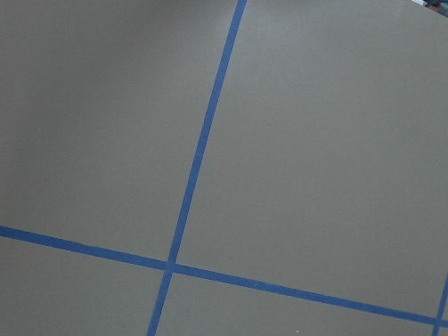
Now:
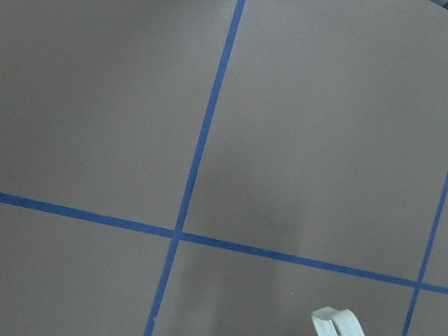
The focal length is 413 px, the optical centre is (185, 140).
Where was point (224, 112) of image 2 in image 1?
[220, 135]
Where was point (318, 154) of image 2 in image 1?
[323, 179]
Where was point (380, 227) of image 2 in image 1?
[394, 258]
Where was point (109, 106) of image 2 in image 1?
[96, 130]
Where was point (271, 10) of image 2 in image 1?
[269, 27]
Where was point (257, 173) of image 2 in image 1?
[257, 200]
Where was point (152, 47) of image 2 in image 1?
[142, 68]
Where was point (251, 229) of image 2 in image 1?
[251, 261]
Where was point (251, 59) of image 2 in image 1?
[248, 79]
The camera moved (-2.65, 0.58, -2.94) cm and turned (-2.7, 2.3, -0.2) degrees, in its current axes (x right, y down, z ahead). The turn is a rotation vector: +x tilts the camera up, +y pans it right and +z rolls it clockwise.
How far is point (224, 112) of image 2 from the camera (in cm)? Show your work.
Match in image 1: (220, 135)
Lens distortion: small
Without the rotation = (220, 135) rotated by (2.7, -2.3, 0.2) degrees = (203, 116)
Disparity in x = 203 - 224 = -21 px
Pixels from centre = 203 - 185 = 18 px
Depth = (focal length * move right - pixels from centre * move ahead) / disparity = (413 * (-2.65) - 18 * (-2.94)) / (-21) = (-1094.45 - (-52.92)) / (-21) = -1041.53 / (-21) = 49.6 cm
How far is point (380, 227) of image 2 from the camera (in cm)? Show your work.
Match in image 1: (394, 258)
Lens distortion: small
Without the rotation = (394, 258) rotated by (2.7, -2.3, 0.2) degrees = (371, 236)
Disparity in x = 371 - 380 = -9 px, too small to triangulate
Estimated depth ~ 58.9 cm
